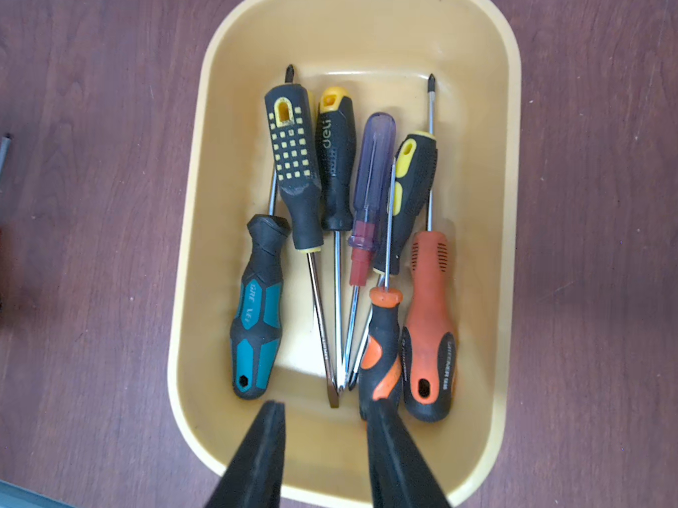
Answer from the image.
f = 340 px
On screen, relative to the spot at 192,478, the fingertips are higher.
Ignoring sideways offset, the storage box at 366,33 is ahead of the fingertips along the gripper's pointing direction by 17.4 centimeters.
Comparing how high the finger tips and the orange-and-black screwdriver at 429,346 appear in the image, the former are lower.
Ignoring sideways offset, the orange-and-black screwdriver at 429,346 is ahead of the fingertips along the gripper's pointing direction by 7.8 centimeters.
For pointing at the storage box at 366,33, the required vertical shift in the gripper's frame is up.
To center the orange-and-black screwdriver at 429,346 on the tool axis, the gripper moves 5.4 centimeters to the right and 4.9 centimeters down.
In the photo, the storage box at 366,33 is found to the right of the gripper.
